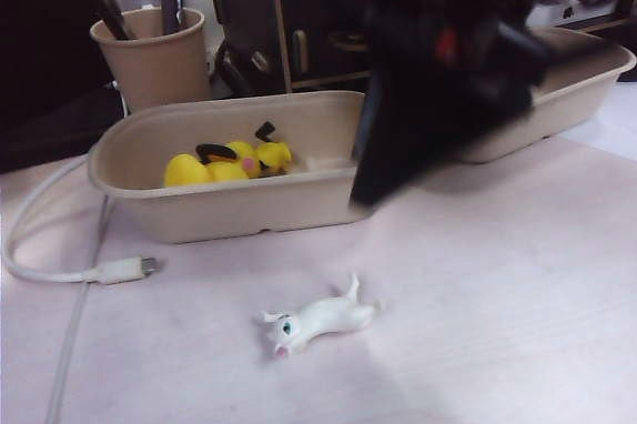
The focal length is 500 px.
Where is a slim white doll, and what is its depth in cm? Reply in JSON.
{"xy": [320, 318], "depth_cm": 26.0}
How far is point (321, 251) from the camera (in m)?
0.303
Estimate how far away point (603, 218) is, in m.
0.319
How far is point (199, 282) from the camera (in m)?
0.285
